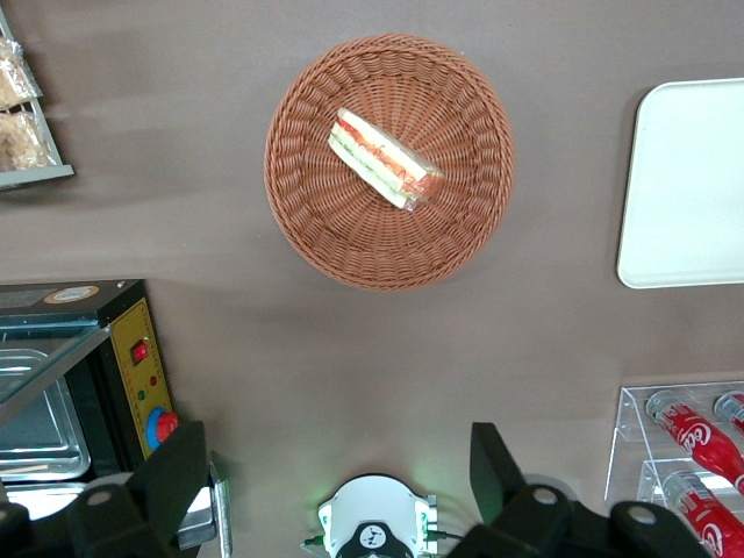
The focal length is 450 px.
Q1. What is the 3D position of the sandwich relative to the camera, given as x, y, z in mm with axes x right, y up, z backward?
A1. (11, 132, -476)

